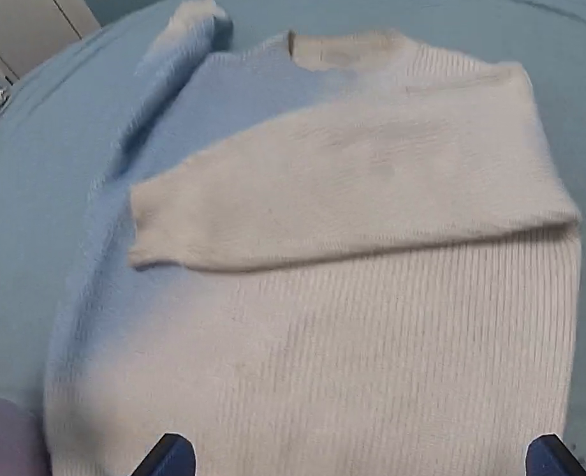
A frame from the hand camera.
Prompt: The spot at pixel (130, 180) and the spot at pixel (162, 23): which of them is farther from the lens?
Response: spot at pixel (162, 23)

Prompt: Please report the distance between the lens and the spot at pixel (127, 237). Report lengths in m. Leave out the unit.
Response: 0.395

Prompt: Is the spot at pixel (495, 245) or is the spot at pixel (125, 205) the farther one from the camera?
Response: spot at pixel (125, 205)

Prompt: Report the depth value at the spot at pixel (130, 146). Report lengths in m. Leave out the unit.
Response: 0.457

